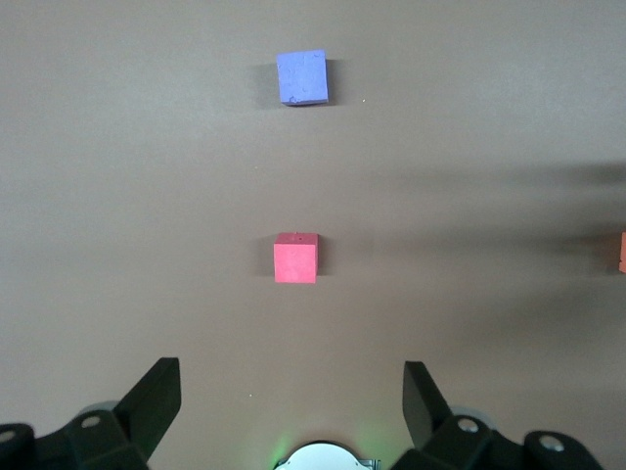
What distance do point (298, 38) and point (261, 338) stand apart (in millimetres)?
468

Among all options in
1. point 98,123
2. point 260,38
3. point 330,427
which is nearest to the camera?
point 260,38

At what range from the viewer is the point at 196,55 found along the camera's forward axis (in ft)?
1.739

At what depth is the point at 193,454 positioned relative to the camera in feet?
2.371

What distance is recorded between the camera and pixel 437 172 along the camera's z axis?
22.03 inches

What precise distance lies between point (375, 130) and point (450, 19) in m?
0.173

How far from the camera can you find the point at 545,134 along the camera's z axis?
1.767 feet

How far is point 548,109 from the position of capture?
0.529 metres

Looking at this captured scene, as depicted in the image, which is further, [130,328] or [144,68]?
[130,328]

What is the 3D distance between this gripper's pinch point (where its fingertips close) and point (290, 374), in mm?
531

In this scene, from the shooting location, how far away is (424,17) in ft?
1.656

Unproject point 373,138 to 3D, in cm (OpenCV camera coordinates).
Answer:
(8.3, -14.6, 55.0)

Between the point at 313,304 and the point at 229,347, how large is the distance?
0.553ft

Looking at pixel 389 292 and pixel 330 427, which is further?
pixel 330 427

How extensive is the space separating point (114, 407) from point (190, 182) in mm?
502

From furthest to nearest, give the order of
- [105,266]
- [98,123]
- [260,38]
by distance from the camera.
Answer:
[105,266]
[98,123]
[260,38]

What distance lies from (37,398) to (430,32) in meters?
0.907

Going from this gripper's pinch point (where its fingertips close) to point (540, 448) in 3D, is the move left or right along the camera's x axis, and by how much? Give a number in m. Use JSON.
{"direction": "right", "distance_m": 0.067}

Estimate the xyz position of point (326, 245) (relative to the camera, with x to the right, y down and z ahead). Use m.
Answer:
(0.016, 0.010, 0.597)

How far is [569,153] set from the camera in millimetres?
544

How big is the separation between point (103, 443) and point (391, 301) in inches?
21.84

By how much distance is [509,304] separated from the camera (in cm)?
61.1

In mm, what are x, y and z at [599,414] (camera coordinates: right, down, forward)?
(496, 307, 659)

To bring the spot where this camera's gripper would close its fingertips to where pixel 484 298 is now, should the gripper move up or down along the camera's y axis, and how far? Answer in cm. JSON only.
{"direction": "down", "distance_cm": 3.3}

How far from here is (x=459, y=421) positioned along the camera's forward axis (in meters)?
0.108

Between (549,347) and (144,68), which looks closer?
(144,68)

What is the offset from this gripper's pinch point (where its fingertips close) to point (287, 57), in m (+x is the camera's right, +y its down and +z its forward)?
(-0.026, -0.289, 0.306)
